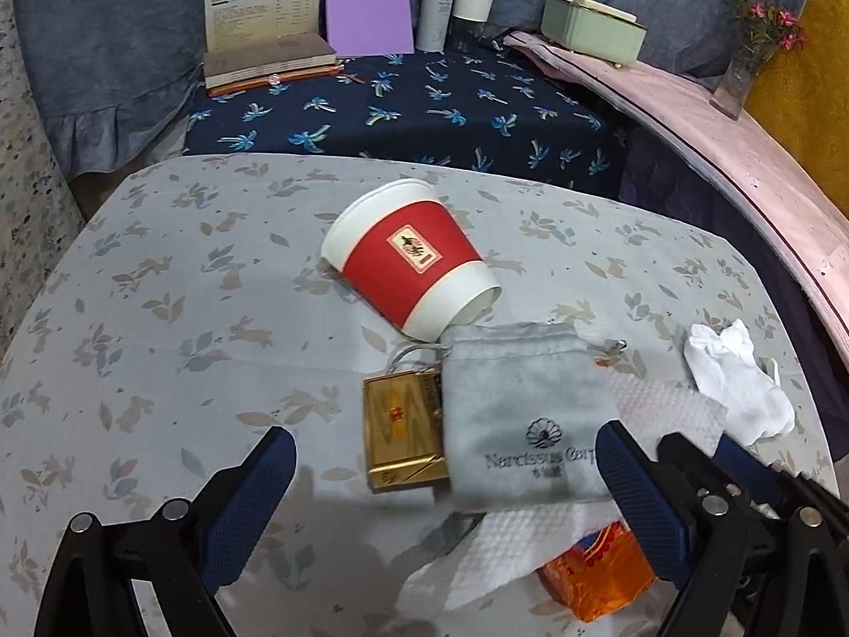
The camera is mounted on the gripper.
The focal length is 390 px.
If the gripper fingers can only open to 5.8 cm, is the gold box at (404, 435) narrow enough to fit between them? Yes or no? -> Yes.
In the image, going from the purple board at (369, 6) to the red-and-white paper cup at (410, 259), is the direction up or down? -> Down.
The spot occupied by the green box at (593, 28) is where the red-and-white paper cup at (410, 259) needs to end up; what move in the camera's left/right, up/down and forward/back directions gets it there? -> Right: 30.7 cm, up: 52.2 cm, forward: 35.9 cm.
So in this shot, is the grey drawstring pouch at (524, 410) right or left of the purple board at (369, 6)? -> Right.
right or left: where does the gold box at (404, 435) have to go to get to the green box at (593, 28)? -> Right.
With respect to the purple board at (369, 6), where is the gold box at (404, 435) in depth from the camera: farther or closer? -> Closer.
